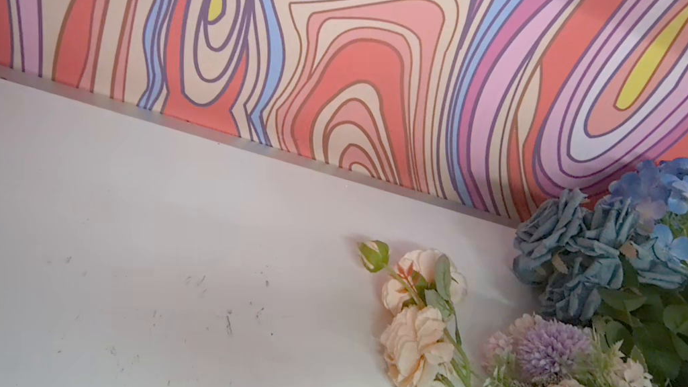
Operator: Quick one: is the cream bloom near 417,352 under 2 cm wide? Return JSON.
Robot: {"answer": false}
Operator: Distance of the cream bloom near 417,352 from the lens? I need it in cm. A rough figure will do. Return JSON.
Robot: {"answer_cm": 37}
